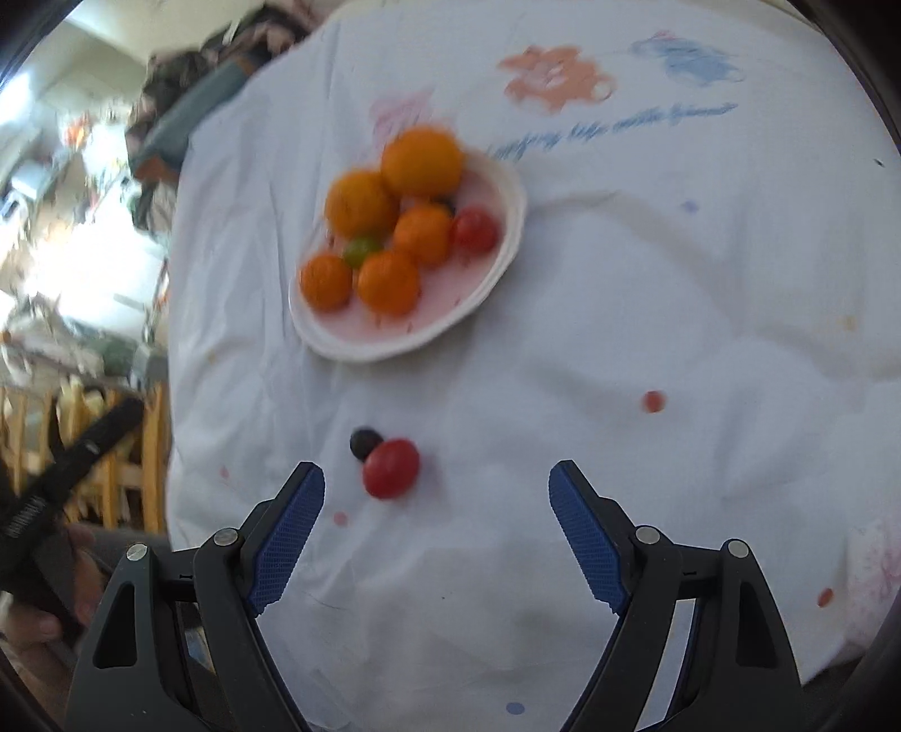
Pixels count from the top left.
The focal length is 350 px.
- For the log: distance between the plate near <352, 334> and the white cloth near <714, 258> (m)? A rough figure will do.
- about 0.25 m
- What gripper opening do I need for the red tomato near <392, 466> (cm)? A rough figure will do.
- about 3 cm
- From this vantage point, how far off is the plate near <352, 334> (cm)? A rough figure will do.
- about 25 cm
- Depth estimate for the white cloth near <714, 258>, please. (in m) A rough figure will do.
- about 0.14 m
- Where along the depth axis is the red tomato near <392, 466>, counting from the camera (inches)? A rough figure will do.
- about 7 in
